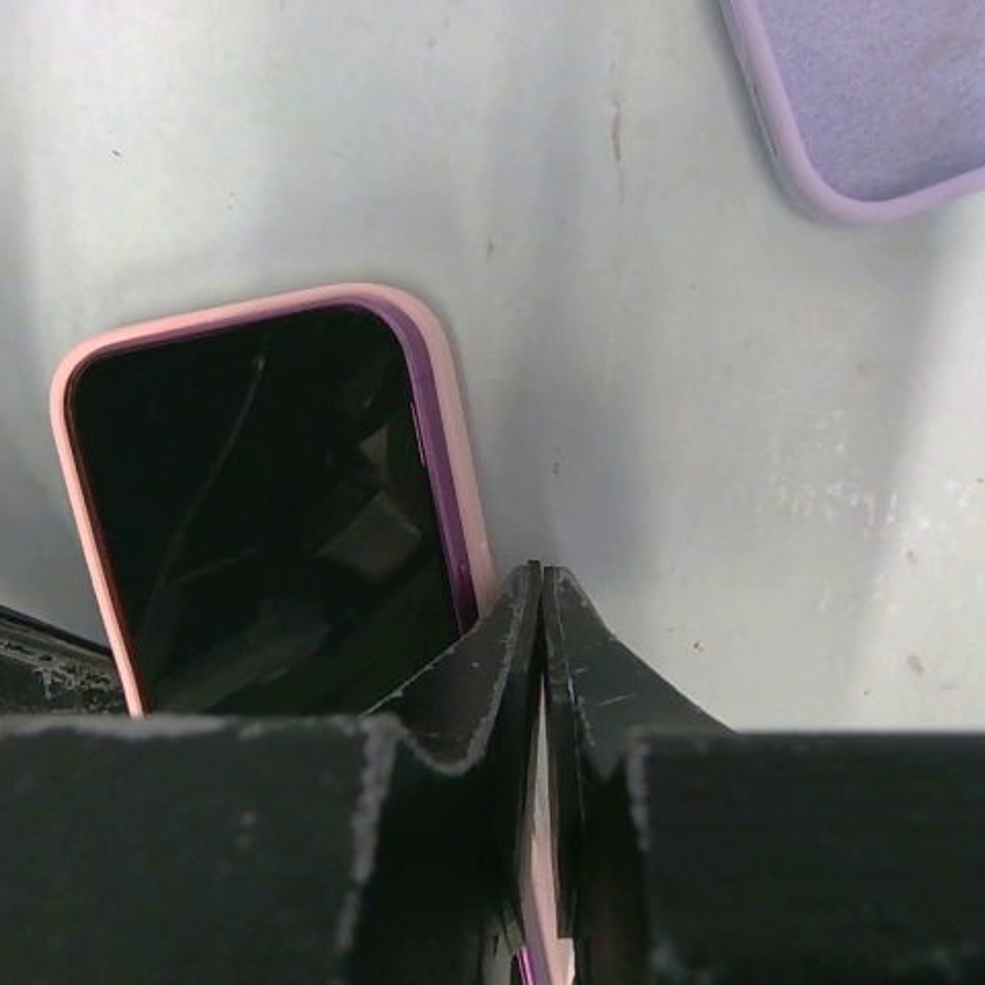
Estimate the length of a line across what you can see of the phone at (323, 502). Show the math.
Real size ≈ 7.3 cm
Endpoints: (84, 551), (473, 473)
Size in pixels = √((473 − 84)² + (551 − 473)²) = 397 px
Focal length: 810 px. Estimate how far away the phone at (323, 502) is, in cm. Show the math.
Depth = focal length × real size ÷ size in pixels = 810 × 7.3 ÷ 397 = 14.9 cm
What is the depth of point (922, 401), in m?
0.139
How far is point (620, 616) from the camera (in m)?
0.153
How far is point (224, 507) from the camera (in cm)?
14.2
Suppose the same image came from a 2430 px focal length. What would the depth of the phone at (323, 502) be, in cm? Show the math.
Depth = focal length × real size ÷ size in pixels = 2430 × 7.3 ÷ 397 = 44.7 cm
